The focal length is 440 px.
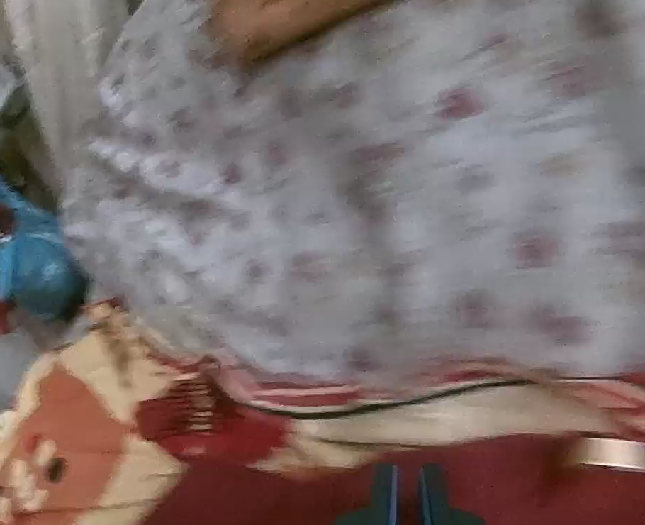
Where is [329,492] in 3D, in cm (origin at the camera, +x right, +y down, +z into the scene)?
(0.1, 16.7, 29.1)

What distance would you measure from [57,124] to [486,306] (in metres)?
0.82

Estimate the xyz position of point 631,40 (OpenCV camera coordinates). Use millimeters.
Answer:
(179, -156, 200)

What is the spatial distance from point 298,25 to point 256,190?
0.17m

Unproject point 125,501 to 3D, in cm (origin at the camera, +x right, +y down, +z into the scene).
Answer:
(-22.7, 24.0, 39.1)

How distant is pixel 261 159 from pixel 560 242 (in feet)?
0.91

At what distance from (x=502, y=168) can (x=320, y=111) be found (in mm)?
160

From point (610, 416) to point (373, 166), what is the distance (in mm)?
244

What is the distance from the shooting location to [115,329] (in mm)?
560

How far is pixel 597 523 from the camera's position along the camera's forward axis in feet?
0.56

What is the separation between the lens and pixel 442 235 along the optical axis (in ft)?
0.98

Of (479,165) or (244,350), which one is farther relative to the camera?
(244,350)

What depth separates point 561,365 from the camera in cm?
25.4

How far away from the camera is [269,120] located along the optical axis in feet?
1.29

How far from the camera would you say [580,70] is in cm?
22.8

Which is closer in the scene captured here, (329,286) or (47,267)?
(329,286)

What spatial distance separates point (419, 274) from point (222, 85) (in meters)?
0.28

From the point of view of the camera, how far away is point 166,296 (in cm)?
52.1

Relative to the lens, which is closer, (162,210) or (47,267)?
(162,210)

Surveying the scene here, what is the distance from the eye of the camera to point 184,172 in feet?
1.60

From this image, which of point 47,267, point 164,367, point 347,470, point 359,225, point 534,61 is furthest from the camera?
point 47,267

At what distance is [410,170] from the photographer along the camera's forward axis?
1.009ft

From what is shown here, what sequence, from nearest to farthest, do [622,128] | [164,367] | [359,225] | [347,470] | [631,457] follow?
[631,457] < [622,128] < [347,470] < [359,225] < [164,367]
